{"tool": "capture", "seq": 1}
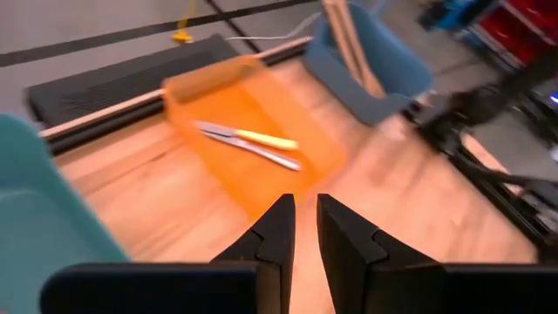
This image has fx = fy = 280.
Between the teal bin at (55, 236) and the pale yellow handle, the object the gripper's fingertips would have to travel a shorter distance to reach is the teal bin.
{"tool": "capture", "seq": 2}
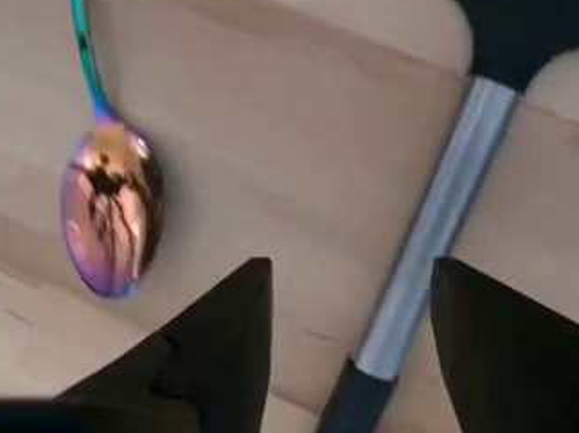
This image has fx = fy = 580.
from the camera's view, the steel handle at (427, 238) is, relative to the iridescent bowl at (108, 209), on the right.
